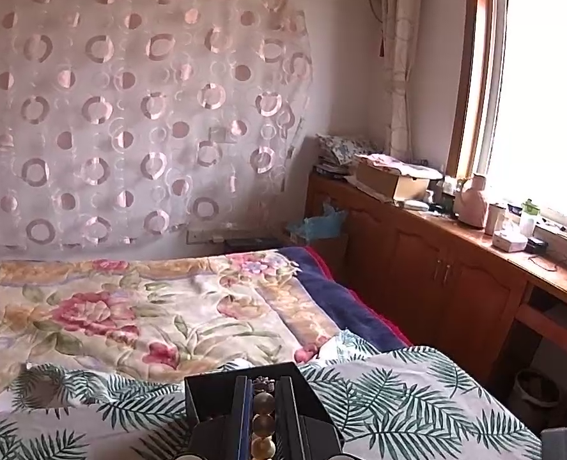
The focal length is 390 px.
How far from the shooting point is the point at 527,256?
1.384 m

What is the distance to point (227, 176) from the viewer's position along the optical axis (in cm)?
221.9

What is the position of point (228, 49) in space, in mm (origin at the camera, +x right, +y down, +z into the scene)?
(-285, -1002, 1987)

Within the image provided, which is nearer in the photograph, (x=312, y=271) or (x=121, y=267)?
(x=121, y=267)

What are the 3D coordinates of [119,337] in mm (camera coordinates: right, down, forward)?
(-442, 281, 964)

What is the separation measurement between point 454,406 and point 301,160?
2.076 m

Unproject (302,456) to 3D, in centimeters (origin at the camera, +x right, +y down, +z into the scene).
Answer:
(0.5, 5.0, 7.7)

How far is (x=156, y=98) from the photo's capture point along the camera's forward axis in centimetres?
191.0

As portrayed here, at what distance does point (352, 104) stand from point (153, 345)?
80.13 inches

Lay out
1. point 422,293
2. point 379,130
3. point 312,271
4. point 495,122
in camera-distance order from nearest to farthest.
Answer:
point 312,271 → point 422,293 → point 495,122 → point 379,130

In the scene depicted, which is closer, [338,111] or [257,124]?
[257,124]

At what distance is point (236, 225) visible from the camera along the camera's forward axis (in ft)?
7.641

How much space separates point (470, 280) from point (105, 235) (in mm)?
1823

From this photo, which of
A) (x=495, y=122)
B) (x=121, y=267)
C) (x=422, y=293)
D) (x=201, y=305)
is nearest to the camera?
(x=201, y=305)

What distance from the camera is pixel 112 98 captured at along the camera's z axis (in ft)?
5.914

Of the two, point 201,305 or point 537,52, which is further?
point 537,52

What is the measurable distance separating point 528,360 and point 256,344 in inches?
52.39

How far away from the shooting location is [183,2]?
70.56 inches

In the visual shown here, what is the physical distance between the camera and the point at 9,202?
66.19 inches

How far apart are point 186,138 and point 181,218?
454 millimetres

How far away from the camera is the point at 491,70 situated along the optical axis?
5.991ft

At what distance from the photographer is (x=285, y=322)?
116.9cm

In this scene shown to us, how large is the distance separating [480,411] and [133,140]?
195.0 cm
